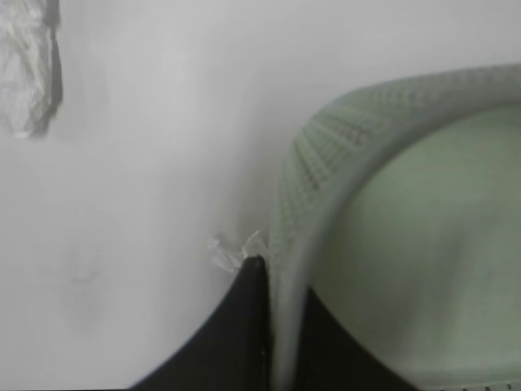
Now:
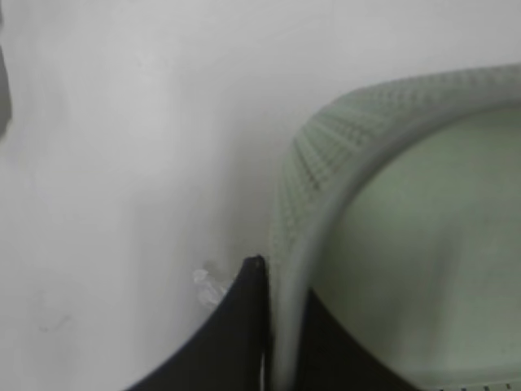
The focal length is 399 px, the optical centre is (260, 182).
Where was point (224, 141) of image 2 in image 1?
[239, 131]
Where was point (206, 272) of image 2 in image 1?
[218, 242]
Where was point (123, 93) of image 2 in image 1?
[156, 86]
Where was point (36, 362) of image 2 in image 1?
[72, 308]
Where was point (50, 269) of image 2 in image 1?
[89, 231]
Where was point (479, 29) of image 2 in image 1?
[467, 45]
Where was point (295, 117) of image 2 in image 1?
[301, 114]
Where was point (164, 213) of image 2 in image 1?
[185, 190]
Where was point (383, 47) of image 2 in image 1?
[381, 57]
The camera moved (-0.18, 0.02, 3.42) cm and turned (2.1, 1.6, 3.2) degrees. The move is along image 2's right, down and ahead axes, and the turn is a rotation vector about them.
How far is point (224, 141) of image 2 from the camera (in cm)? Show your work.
In image 1: (239, 131)
Lens distortion: small
With the camera's turn undone = (239, 131) rotated by (-2.1, -1.6, -3.2) degrees = (226, 147)
Disparity in y = 147 − 141 = 6 px, too small to triangulate
Depth by eye ≈ 20.1 cm
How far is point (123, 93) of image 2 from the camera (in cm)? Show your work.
In image 1: (156, 86)
Lens distortion: small
With the camera's turn undone = (156, 86) rotated by (-2.1, -1.6, -3.2) degrees = (140, 107)
Disparity in x = 140 − 123 = 17 px
Pixels from centre = 140 − 260 = -120 px
Depth = (focal length × move right − pixels from centre × move ahead) / disparity = (399 × (-0.18) − (-120) × 3.42) / 17 = (-71.82 − (-410.4)) / 17 = 338.58 / 17 = 19.9 cm
